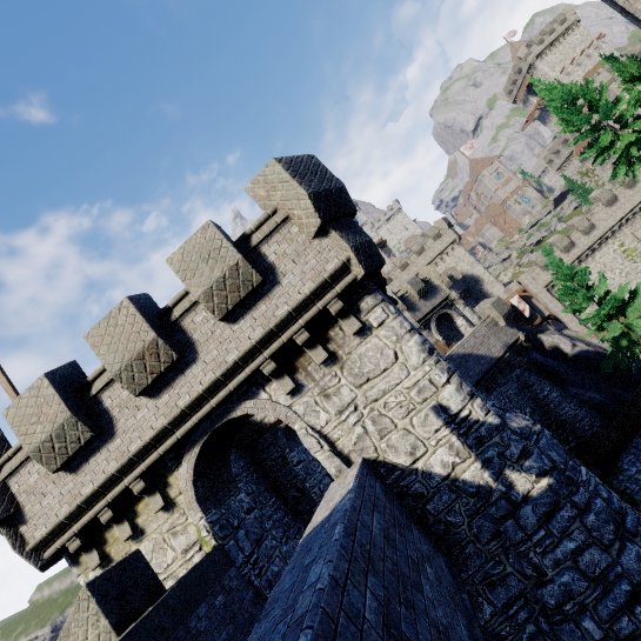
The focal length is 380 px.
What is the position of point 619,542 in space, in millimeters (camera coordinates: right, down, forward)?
(5599, 4173, 6741)

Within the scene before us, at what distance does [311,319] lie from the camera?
8.29 metres

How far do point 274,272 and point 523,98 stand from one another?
87013 millimetres

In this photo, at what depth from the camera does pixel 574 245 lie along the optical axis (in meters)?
42.7

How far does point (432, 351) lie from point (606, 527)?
4592 mm

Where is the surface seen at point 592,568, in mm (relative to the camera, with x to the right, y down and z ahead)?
(5026, 4599, 6645)

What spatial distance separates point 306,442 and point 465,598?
12.9 feet

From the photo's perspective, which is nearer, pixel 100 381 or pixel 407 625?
pixel 407 625

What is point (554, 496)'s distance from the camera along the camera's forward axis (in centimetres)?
712

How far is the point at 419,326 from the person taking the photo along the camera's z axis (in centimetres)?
3081

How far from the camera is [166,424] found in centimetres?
831

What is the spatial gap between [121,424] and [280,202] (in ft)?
20.2

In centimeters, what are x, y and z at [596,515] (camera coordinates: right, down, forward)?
(529, 374, 692)

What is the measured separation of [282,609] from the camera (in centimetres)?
311

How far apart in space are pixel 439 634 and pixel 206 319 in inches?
275

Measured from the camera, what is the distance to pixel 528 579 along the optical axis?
7.09 meters

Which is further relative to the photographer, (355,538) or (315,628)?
(355,538)

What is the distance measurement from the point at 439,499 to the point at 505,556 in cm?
163

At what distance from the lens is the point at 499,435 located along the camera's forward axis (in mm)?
7612

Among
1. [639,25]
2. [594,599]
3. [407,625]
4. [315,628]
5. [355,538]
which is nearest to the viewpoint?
[315,628]

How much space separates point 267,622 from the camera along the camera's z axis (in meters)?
3.12

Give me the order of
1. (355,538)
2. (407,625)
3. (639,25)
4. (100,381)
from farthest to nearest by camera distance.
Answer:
(639,25) > (100,381) > (355,538) > (407,625)

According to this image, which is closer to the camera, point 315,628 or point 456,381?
point 315,628
